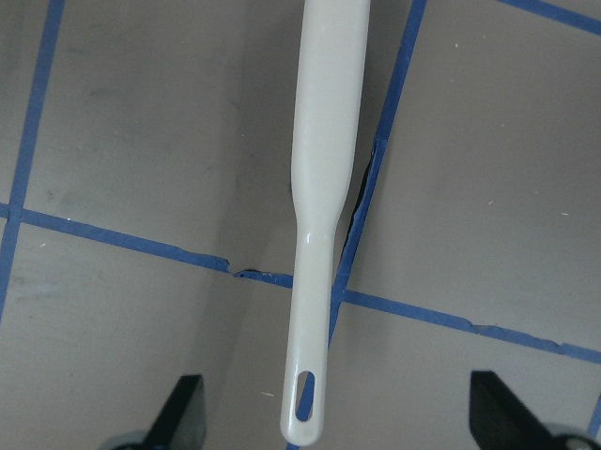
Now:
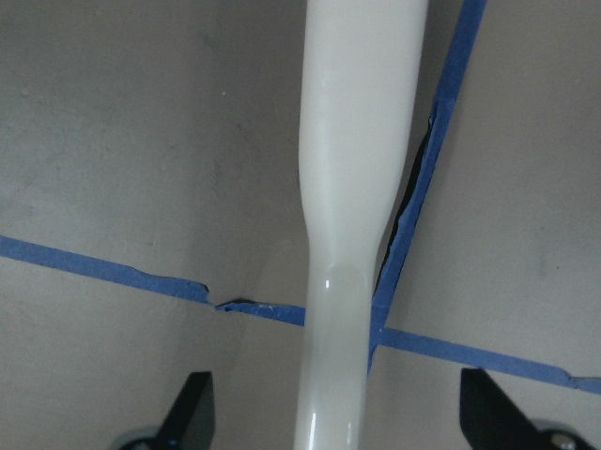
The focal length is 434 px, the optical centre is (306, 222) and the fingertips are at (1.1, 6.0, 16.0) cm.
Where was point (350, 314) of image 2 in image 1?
[320, 268]
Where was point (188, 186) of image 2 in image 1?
[218, 193]
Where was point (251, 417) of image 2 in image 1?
[255, 354]
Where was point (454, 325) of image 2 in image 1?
[392, 288]
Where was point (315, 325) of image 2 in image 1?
[299, 277]
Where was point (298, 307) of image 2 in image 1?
[288, 275]
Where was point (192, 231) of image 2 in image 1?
[219, 223]
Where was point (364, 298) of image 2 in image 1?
[329, 257]
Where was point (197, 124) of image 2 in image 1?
[225, 154]
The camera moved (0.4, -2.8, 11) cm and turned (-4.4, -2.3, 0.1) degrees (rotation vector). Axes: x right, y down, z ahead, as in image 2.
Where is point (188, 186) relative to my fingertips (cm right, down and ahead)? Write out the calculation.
Same point in image 1: (218, 193)
Lens distortion: small
Corrected for the turn = (218, 193) rotated by (4.4, 2.3, -0.1) degrees = (235, 160)
Parallax in x = 235 - 188 = 47 px
Pixels from centre = 235 - 306 = -71 px
Depth = (focal length * move right - pixels from centre * move ahead) / parallax = (434 * 0.4 - (-71) * 11) / 47 = (173.6 - (-781)) / 47 = 954.6 / 47 = 20.3 cm
Right of the camera = (x - centre x) * depth / focal length = (188 - 306) * 20.3 / 434 = -5.5 cm
Down from the camera = (y - centre y) * depth / focal length = (186 - 222) * 20.3 / 434 = -1.7 cm
From the fingertips = (right, down, depth) - fingertips = (-5.5, -1.7, 20.3) - (1.1, 6.0, 16.0) = (-6.6, -7.7, 4.3) cm
Between the fingers? no
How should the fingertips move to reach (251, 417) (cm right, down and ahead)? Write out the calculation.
Same point in image 1: (255, 354)
Lens distortion: small
Corrected for the turn = (255, 354) rotated by (4.4, 2.3, -0.1) degrees = (274, 318)
Parallax in y = 318 - 417 = -99 px
Pixels from centre = 318 - 222 = 96 px
Depth = (focal length * move down - pixels from centre * move ahead) / parallax = (434 * (-2.8) - 96 * 11) / (-99) = (-1215.2 - 1056) / (-99) = -2271.2 / (-99) = 22.9 cm
Right of the camera = (x - centre x) * depth / focal length = (251 - 306) * 22.9 / 434 = -2.9 cm
Down from the camera = (y - centre y) * depth / focal length = (417 - 222) * 22.9 / 434 = 10.3 cm
From the fingertips = (right, down, depth) - fingertips = (-2.9, 10.3, 22.9) - (1.1, 6.0, 16.0) = (-4.0, 4.3, 6.9) cm
Between the fingers? no
